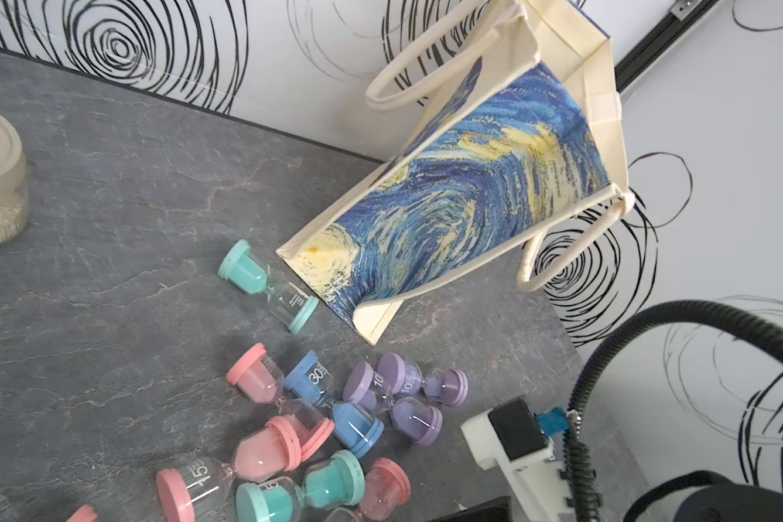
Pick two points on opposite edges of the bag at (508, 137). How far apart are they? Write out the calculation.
True span ~ 44.3 cm
Opposite edges: (324, 300), (610, 47)
Apparent span = sqrt((610 - 324)**2 + (300 - 47)**2) = 382 px
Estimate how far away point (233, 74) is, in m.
0.545
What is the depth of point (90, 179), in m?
0.393
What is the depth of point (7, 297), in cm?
30.7
